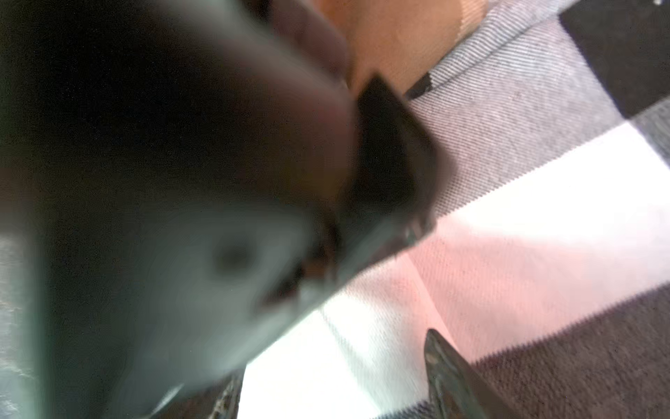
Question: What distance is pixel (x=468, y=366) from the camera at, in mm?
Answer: 70 mm

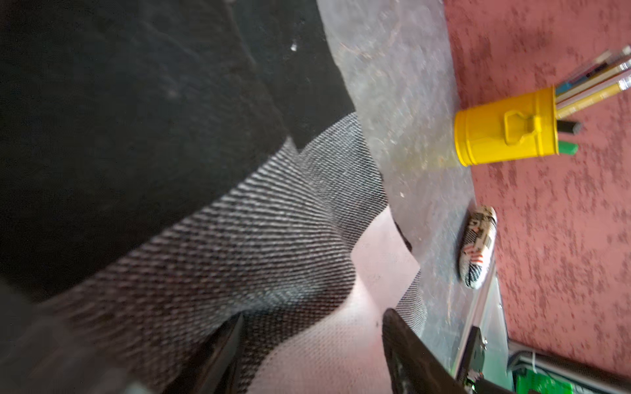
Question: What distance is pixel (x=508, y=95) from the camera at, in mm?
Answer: 399 mm

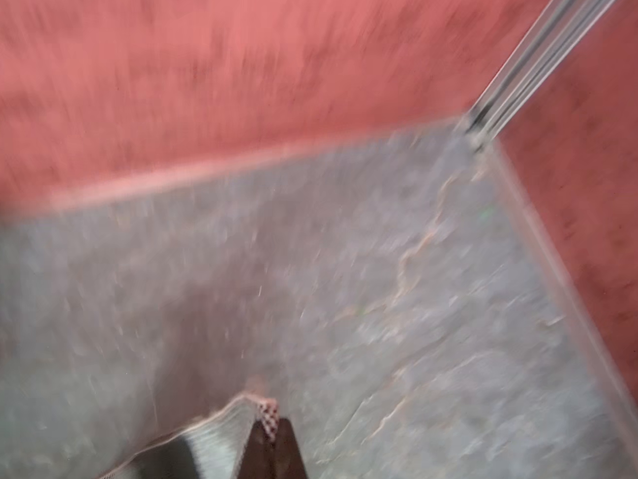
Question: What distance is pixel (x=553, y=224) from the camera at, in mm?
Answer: 429 mm

